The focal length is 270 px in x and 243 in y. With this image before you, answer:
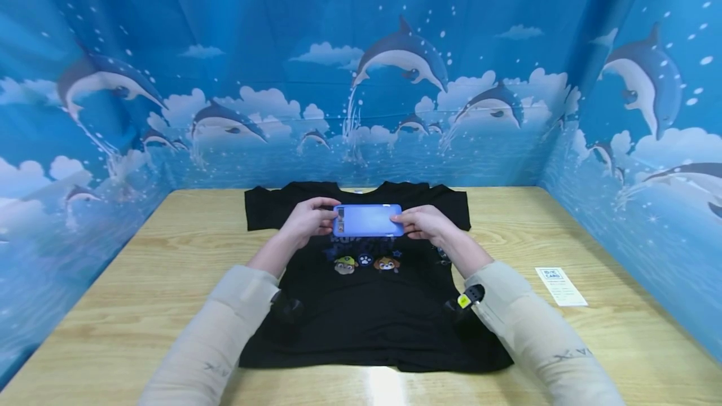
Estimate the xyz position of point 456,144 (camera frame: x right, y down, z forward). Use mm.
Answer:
(230, -158, 648)

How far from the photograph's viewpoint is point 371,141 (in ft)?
2.05

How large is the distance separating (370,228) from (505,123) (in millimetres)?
435

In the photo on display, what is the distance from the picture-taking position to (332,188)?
0.70 metres

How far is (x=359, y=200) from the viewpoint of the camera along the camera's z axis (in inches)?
25.07

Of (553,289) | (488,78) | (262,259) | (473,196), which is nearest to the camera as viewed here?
(262,259)

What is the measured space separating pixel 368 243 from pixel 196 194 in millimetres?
470

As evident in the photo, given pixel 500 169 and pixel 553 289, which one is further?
pixel 500 169

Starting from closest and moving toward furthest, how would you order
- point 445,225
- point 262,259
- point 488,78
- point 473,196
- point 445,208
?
point 262,259, point 445,225, point 488,78, point 445,208, point 473,196

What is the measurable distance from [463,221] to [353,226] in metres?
0.29

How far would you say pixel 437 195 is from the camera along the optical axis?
27.10 inches

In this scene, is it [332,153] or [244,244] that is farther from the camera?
[332,153]

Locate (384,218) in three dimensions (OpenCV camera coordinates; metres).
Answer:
(0.041, 0.029, 0.476)

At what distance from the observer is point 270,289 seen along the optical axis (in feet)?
1.12

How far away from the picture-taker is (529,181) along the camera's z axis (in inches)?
29.20

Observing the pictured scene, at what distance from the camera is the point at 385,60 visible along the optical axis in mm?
512

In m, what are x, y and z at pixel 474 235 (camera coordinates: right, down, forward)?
(0.250, 0.079, 0.592)

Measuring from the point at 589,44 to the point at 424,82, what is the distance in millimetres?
343

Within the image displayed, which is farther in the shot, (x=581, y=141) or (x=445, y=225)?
(x=581, y=141)

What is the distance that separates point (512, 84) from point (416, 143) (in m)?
0.23

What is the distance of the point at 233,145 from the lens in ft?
2.02

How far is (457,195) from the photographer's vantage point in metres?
0.69

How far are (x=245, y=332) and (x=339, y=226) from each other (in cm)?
22.2
